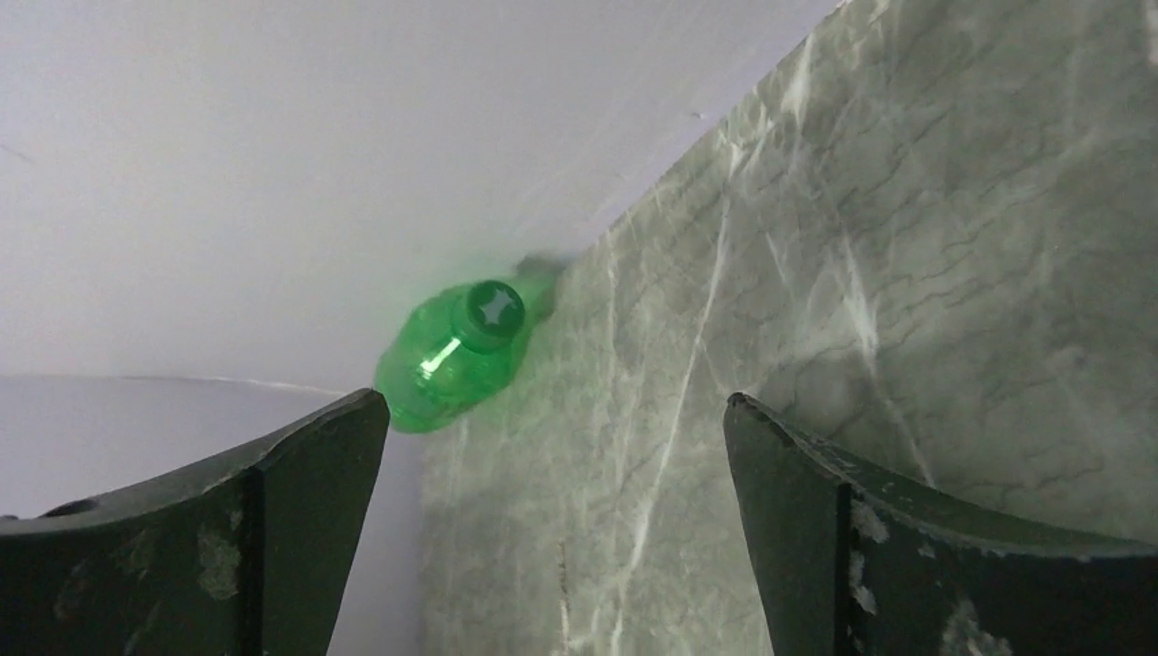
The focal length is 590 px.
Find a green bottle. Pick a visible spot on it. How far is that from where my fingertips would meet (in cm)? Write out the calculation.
Where the fingertips would meet: pixel (553, 401), depth ≈ 14.9 cm
Green bottle: pixel (452, 358), depth ≈ 30.0 cm
Forward = object depth − fingertip depth = 30.0 − 14.9 = 15.1 cm
Right of the fingertips ≈ -5.7 cm
Down from the fingertips ≈ -0.4 cm
Distance = √(forward² + right² + down²) = √(15.1² + (-5.7)² + (-0.4)²) = 16.1 cm
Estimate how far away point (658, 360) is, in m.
0.196
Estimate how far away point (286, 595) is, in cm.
9.9
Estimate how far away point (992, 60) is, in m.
0.105
